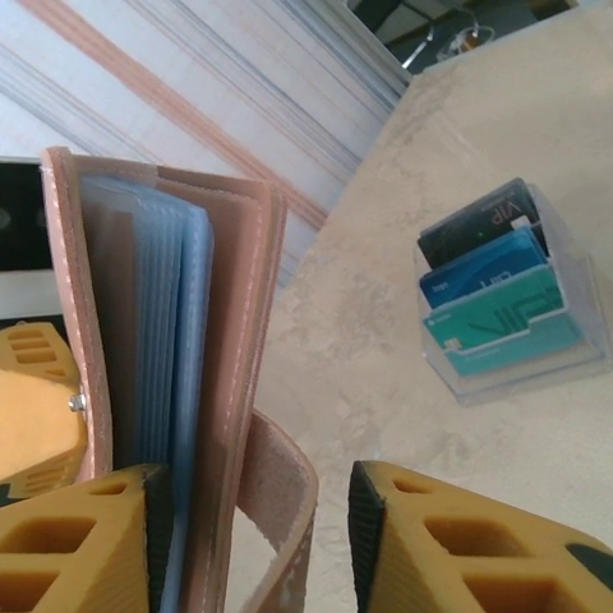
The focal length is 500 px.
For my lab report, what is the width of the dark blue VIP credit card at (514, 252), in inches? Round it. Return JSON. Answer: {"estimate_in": 1}
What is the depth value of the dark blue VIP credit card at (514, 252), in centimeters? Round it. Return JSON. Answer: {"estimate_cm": 34}
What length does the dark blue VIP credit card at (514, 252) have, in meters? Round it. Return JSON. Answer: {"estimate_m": 0.09}
